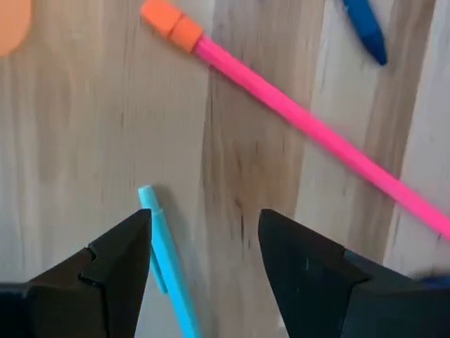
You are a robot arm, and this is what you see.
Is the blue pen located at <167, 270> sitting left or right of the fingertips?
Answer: left
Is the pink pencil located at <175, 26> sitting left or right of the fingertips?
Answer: left
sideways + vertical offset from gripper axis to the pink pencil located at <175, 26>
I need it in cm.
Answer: left: 1, up: 7
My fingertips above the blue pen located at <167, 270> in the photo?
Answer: yes
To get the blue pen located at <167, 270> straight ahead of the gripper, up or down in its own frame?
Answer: down
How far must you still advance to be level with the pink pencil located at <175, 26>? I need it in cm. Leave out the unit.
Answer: 3
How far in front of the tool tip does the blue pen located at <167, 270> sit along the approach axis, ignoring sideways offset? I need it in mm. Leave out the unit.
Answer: 15
